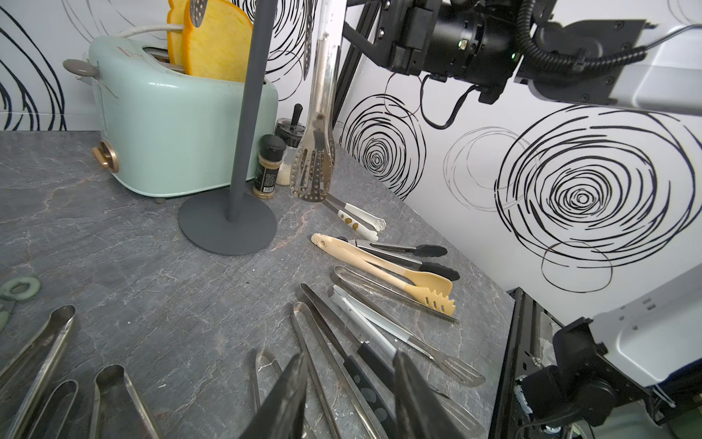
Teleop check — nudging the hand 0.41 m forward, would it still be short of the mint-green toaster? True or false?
false
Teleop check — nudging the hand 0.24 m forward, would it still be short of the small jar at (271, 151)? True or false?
true
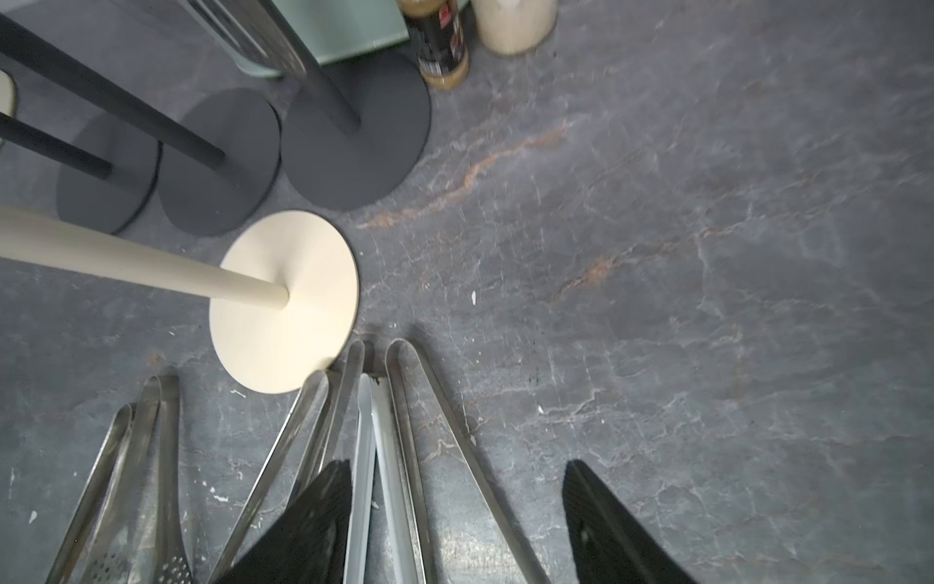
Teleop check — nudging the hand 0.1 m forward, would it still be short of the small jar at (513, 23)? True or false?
true
